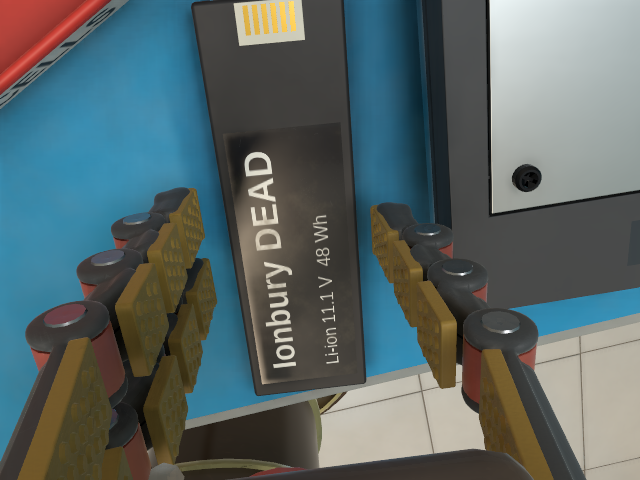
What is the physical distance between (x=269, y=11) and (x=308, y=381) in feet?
0.49

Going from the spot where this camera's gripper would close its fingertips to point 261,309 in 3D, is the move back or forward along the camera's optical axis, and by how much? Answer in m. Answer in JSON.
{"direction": "forward", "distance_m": 0.048}

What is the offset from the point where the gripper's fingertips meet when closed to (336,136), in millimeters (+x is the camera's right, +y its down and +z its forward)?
(15, -44, 22)

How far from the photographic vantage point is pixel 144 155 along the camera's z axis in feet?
0.66

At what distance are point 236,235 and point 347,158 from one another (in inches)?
2.02

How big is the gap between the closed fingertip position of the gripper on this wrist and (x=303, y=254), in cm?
3.9

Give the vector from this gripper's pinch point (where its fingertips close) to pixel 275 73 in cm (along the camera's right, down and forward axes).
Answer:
(-0.6, -6.4, 1.2)

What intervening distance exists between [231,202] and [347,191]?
4.4 cm

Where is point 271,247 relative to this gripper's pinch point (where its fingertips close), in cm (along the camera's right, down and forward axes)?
(-1.0, -0.4, 3.7)

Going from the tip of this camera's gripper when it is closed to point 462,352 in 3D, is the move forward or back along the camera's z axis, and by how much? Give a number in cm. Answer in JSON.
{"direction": "back", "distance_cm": 4.4}

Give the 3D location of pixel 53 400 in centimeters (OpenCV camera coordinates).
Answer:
(-4.0, 2.4, 8.0)

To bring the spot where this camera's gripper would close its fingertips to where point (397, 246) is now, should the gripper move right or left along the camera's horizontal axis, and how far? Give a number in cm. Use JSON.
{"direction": "right", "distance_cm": 3.1}

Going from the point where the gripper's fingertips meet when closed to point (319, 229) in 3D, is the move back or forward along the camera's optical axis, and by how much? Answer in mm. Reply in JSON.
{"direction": "forward", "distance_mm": 36}

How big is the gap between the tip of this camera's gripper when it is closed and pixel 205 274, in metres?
0.03

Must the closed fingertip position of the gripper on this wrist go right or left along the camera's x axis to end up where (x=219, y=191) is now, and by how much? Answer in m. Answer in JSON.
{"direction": "left", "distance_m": 0.030}

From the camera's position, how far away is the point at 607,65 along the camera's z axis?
0.549 feet

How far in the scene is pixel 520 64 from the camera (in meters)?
0.17

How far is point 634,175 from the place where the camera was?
183 millimetres

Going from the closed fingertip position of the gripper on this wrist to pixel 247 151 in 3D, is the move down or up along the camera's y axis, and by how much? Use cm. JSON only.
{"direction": "up", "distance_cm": 3.9}

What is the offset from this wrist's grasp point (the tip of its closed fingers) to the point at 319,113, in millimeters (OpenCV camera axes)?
(9, -52, 19)
